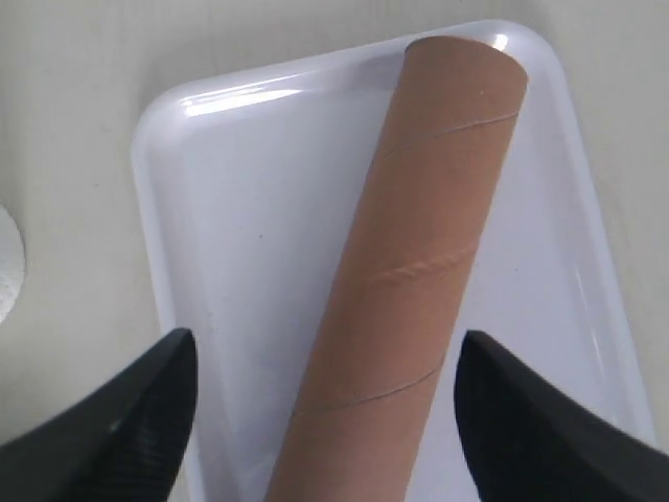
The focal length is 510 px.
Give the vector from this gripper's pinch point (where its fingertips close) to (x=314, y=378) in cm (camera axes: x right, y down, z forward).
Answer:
(-0.6, 2.1, 6.5)

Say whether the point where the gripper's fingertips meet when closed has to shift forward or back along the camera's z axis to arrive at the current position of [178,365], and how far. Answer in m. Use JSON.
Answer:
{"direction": "back", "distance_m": 0.020}

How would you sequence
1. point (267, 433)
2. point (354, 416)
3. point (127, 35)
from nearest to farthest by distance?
point (354, 416), point (267, 433), point (127, 35)

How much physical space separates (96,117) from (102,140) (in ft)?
0.04

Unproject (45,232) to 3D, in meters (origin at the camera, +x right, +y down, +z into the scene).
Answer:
(-0.131, 0.001, 0.238)

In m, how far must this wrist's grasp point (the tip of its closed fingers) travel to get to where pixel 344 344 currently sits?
0.06

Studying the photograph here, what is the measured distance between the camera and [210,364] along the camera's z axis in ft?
0.75

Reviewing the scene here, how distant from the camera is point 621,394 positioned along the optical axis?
22.2cm

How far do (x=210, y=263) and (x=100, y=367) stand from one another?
6.6 centimetres

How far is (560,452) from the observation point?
7.2 centimetres

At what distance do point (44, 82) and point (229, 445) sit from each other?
188 mm

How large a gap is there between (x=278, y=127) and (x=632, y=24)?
0.17 m

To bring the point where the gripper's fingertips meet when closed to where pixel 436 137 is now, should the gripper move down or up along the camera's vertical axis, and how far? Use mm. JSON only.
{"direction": "up", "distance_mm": 65}

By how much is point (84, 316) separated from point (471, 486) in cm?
18.5

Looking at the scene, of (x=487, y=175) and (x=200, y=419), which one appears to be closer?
(x=487, y=175)

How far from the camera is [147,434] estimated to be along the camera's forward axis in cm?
8.7

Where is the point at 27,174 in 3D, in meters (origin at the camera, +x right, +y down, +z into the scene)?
(-0.141, -0.026, 0.240)

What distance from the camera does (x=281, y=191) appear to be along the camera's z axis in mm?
236

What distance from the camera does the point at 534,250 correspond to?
0.23 metres

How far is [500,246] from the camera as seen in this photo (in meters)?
0.23

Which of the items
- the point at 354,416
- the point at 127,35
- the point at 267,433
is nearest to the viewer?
the point at 354,416

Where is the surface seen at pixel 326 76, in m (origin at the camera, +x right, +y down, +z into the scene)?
(-0.003, -0.070, 0.235)

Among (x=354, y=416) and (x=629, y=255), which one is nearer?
(x=354, y=416)

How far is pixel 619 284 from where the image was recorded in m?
0.23

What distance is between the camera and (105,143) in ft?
0.79

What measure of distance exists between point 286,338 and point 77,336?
0.307 ft

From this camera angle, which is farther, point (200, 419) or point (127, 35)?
point (127, 35)
